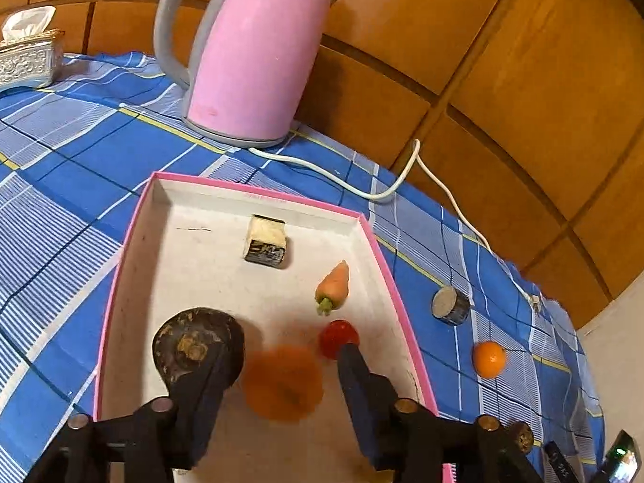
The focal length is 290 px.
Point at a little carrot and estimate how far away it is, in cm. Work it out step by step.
Location: (334, 286)
Edges: (323, 279), (345, 300)
Size in pixels = √((345 − 323)² + (300 − 279)²) = 30 px
Actual size ≈ 2.2 cm
Depth = focal length × actual size ÷ size in pixels = 290 × 2.2 ÷ 30 = 21.3 cm
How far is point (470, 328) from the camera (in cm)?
28.6
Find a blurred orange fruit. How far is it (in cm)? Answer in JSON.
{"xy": [282, 390], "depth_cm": 15.2}
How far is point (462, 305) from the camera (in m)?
0.248
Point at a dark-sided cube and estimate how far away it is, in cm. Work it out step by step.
Location: (267, 241)
Edges: (263, 265), (271, 218)
Size in pixels = √((271 − 263)² + (265 − 218)²) = 48 px
Actual size ≈ 3.3 cm
Depth = focal length × actual size ÷ size in pixels = 290 × 3.3 ÷ 48 = 19.9 cm
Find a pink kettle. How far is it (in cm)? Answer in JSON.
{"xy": [254, 44], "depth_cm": 22.4}
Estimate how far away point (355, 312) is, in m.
0.221
